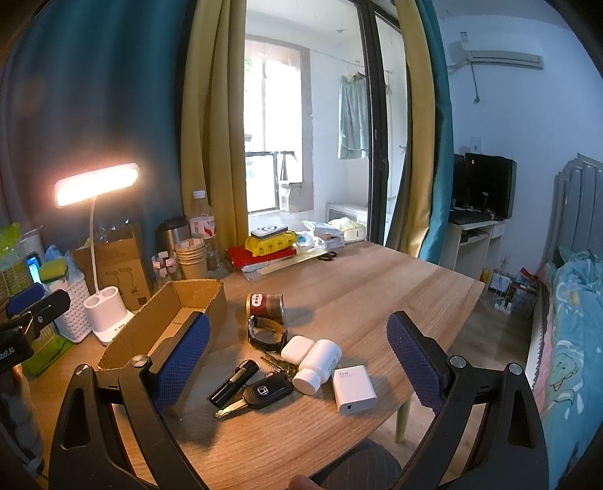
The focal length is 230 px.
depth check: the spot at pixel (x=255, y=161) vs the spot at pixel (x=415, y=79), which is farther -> The spot at pixel (x=255, y=161)
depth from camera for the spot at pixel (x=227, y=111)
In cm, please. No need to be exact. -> Around 52 cm
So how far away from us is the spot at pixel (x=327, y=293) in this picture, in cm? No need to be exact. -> Around 50 cm
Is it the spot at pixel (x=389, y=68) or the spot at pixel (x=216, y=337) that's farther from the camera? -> The spot at pixel (x=389, y=68)
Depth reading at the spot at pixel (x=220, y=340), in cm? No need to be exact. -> Around 36 cm
